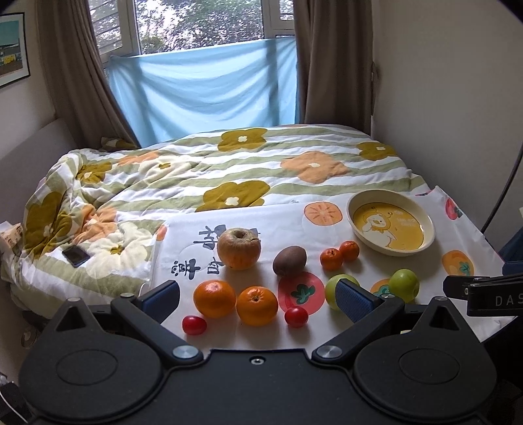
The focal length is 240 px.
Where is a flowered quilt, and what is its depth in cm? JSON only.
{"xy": [108, 204], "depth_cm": 96.2}
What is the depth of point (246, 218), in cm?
52.3
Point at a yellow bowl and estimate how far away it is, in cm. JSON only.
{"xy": [375, 195], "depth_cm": 52.0}
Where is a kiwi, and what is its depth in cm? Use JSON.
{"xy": [289, 262], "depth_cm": 38.5}
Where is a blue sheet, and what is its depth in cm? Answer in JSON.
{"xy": [171, 95], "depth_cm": 145.2}
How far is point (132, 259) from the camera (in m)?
0.701
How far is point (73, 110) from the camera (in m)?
1.218
